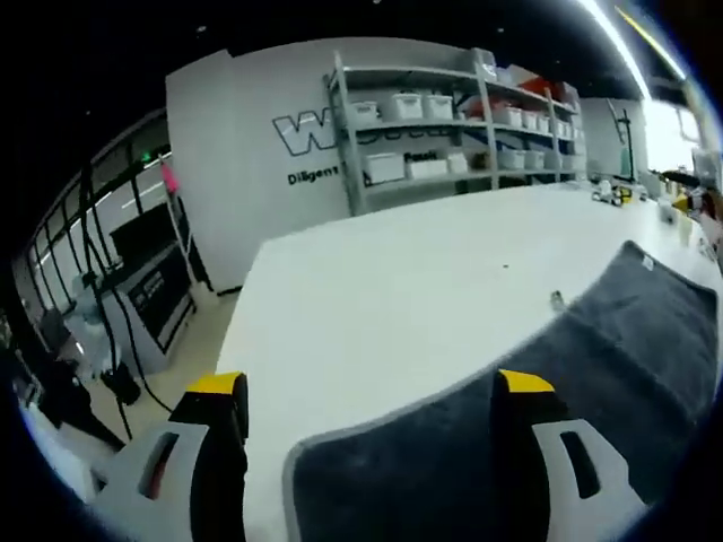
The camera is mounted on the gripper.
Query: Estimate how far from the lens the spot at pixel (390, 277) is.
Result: around 16.1 inches
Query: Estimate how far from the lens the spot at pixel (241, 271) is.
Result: around 91.0 inches
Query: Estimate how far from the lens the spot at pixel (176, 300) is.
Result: around 63.8 inches
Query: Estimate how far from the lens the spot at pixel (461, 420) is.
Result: around 6.1 inches
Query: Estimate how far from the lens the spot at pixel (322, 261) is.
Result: around 21.0 inches
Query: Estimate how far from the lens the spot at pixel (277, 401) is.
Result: around 8.2 inches
